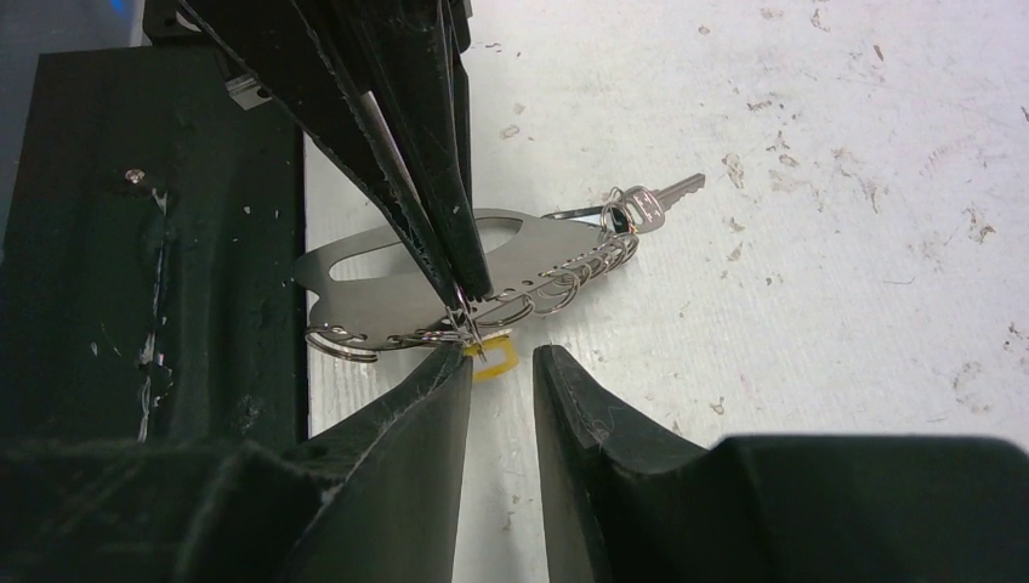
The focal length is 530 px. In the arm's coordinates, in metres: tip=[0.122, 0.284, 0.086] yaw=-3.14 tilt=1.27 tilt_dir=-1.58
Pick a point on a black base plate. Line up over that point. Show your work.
Black base plate: pixel (145, 244)
Where the gripper would land: (493, 409)
Error right in the image ≈ -0.166 m
Error up in the image ≈ 0.074 m
Image right, in the arm's axes = (cos(yaw), sin(yaw)) = (cos(-3.14), sin(-3.14)) = (-1.000, -0.002)
Image up, in the arm's axes = (-sin(yaw), cos(yaw)) = (0.002, -1.000)
Move = error right × image right + error up × image up = -0.166 × (-1.000, -0.002) + 0.074 × (0.002, -1.000) = (0.166, -0.074) m
Target = tip + move = (0.122, 0.284) + (0.166, -0.074) = (0.288, 0.210) m
Distance to move = √(0.166² + (-0.074)²) = 0.182 m
Lined up before moving (within 0.02 m)? 0.182 ≥ 0.02, so no
